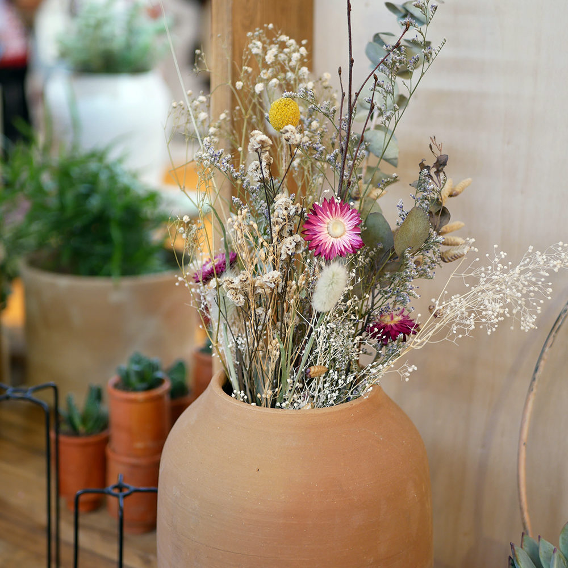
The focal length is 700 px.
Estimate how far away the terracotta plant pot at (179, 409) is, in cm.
124.2
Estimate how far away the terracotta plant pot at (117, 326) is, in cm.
150.6
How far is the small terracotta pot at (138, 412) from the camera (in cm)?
111.7
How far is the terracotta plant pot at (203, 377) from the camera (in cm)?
130.1
